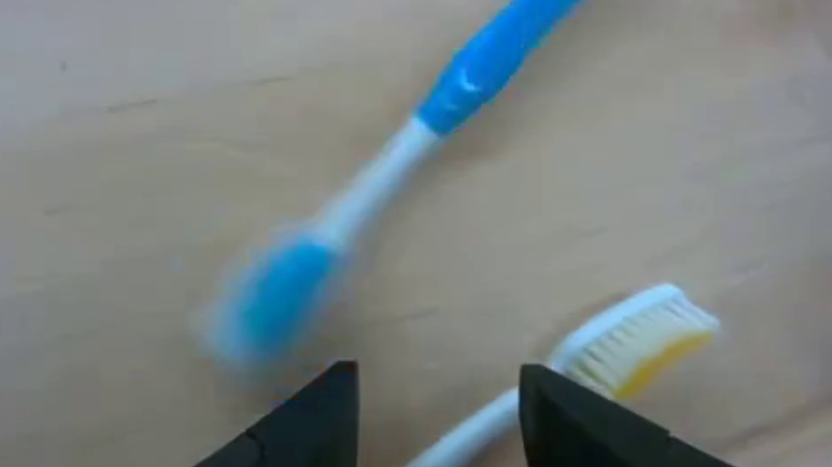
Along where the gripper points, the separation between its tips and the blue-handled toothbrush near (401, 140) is 32 mm.
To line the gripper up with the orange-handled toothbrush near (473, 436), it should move 8 mm right and 14 mm down.
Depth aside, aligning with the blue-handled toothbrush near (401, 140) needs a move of 7 mm left and 42 mm up.
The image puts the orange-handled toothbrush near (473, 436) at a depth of 118 mm.
